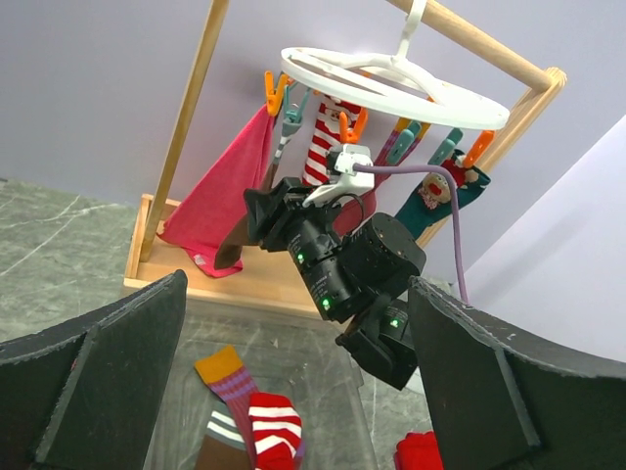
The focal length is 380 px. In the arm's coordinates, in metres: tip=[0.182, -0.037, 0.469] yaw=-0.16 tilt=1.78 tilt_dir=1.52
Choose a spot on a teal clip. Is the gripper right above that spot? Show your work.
Teal clip: pixel (409, 134)
Where the gripper would land: below the image
Gap right in the image: about 0.135 m
Gap up in the image: about 0.324 m
Image right, in the arm's axes = (cos(yaw), sin(yaw)) = (cos(-0.16), sin(-0.16)) = (0.987, -0.159)
Image up, in the arm's axes = (-sin(yaw), cos(yaw)) = (0.159, 0.987)
Move = gap right * image right + gap up * image up = 0.135 * (0.987, -0.159) + 0.324 * (0.159, 0.987) = (0.185, 0.298) m
Target = tip + move = (0.182, -0.037) + (0.185, 0.298) = (0.367, 0.261) m
Distance to move = sqrt(0.185^2 + 0.298^2) = 0.351 m
Lined up (within 0.02 m)? 0.351 >= 0.02, so no
